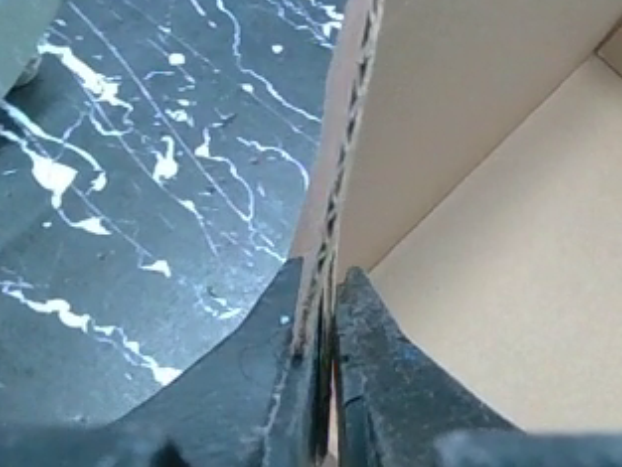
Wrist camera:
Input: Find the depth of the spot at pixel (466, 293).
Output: around 0.383m
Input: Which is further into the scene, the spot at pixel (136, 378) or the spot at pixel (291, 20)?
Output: the spot at pixel (291, 20)
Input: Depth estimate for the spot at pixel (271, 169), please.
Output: around 0.394m
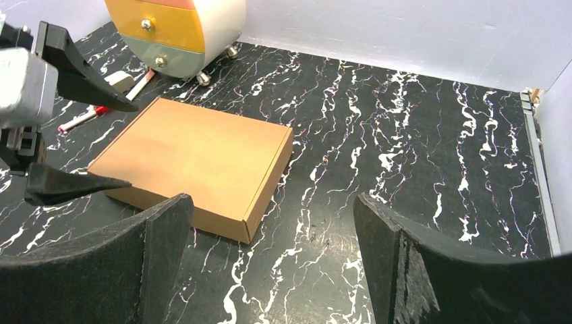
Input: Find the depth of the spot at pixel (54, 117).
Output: around 0.593m
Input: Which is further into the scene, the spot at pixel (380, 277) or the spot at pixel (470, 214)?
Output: the spot at pixel (470, 214)
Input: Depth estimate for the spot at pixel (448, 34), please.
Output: around 0.610m
